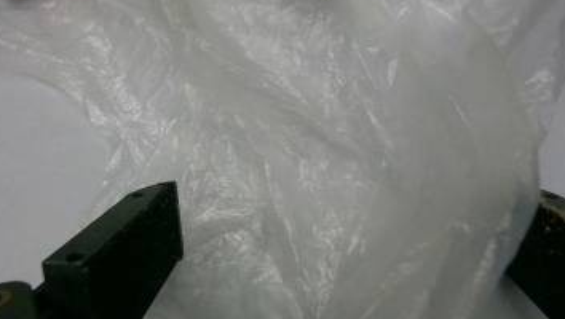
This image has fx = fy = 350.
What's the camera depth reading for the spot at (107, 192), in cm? The spot at (107, 192) sits about 9.9 cm away.
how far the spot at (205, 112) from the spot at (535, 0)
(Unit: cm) Straight line: 12.8 cm.
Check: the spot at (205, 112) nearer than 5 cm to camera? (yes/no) No
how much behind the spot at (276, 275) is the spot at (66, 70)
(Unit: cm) Depth difference is 4.4 cm.
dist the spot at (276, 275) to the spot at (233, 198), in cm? I get 2.4 cm.
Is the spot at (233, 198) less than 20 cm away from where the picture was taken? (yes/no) Yes
